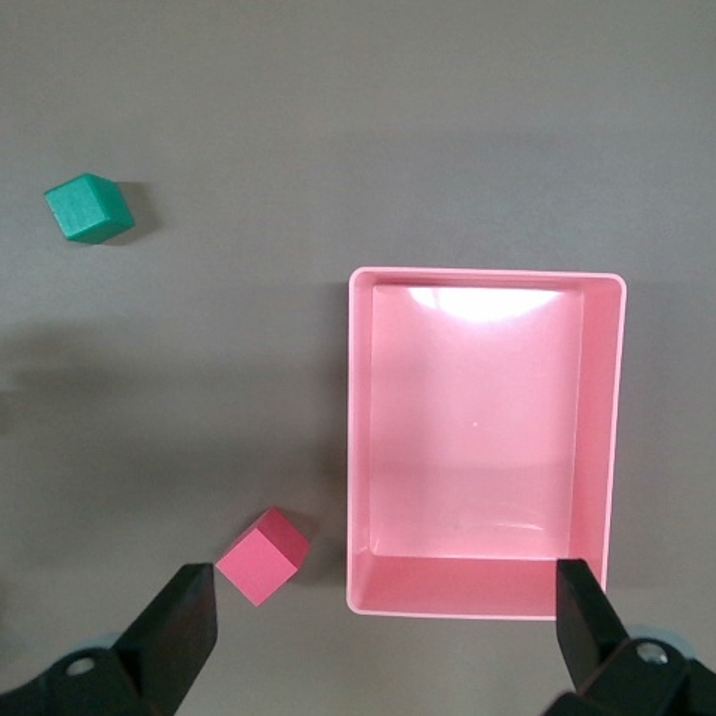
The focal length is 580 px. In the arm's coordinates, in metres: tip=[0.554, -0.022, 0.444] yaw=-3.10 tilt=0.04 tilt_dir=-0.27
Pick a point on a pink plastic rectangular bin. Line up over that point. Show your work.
Pink plastic rectangular bin: pixel (485, 376)
Going straight down, the gripper lands at: (425, 373)
Gap right in the image ≈ 0.063 m
Gap up in the image ≈ -0.004 m
Image right, in the arm's axes = (cos(yaw), sin(yaw)) = (cos(-3.10), sin(-3.10)) = (-0.999, -0.042)
Image up, in the arm's axes = (-sin(yaw), cos(yaw)) = (0.042, -0.999)
Move = gap right × image right + gap up × image up = 0.063 × (-0.999, -0.042) + (-0.004) × (0.042, -0.999) = (-0.063, 0.001) m
New position = tip + move = (0.554, -0.022) + (-0.063, 0.001) = (0.491, -0.021) m
Distance to move = √((-0.063)² + 0.001²) = 0.063 m
Lined up to begin with (within 0.02 m)? 0.063 ≥ 0.02, so no
